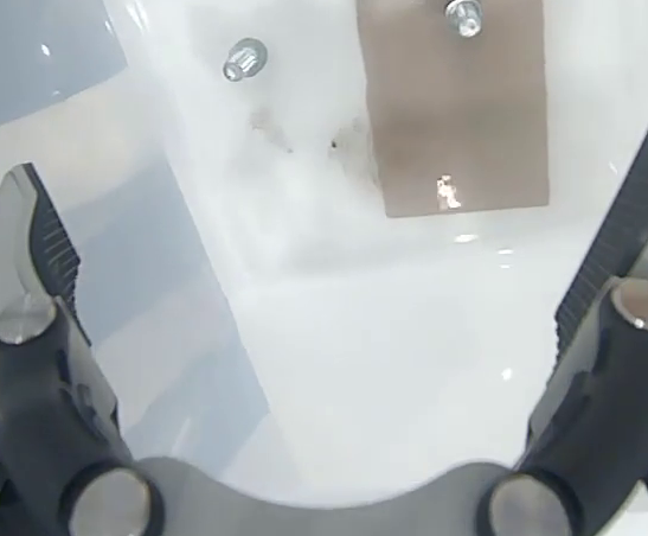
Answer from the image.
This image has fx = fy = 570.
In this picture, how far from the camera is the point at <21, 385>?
Somewhere near 0.080m.

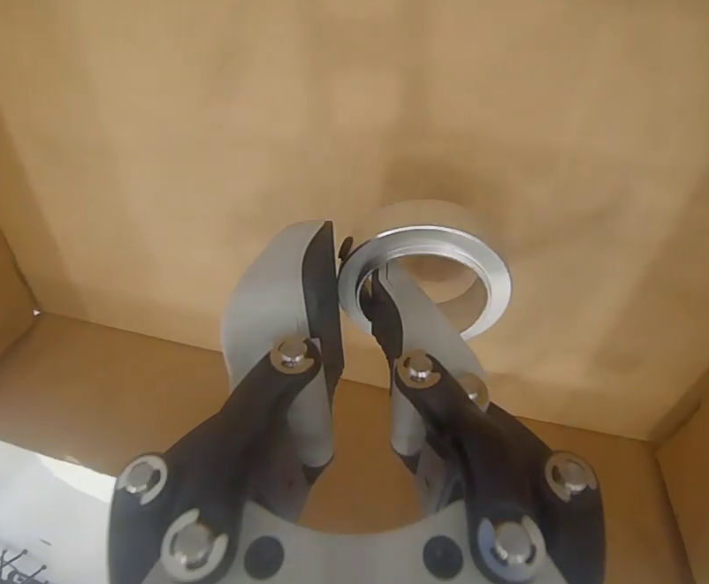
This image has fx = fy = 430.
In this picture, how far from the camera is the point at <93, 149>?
Somewhere near 0.156m.

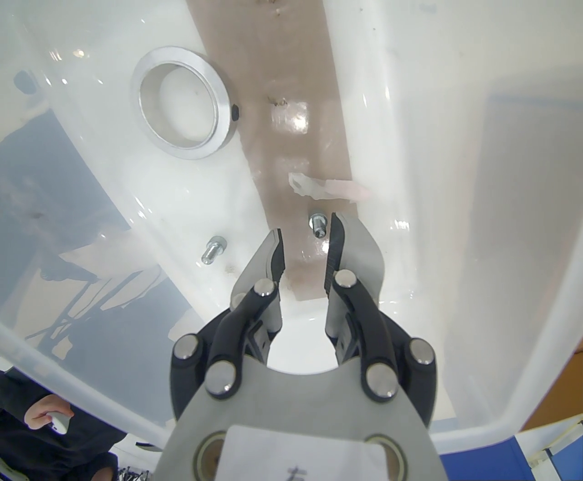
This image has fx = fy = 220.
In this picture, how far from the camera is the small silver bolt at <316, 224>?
Somewhere near 0.144m.

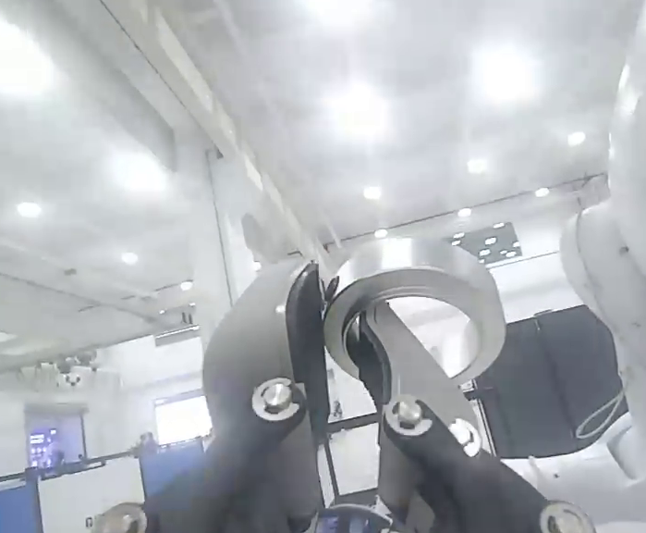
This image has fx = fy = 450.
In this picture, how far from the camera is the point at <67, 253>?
Somewhere near 5.740m.

